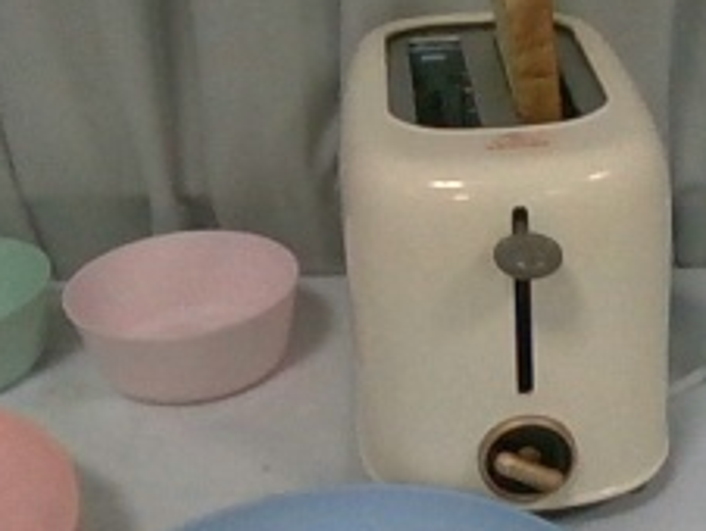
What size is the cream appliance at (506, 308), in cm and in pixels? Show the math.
Physical size ≈ 18.2 cm
Opposite edges: (506, 73), (506, 498)
Apparent size = 498 - 73 = 425 px
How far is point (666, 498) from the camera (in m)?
0.536
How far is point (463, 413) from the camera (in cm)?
48.4
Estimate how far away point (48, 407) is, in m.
0.609
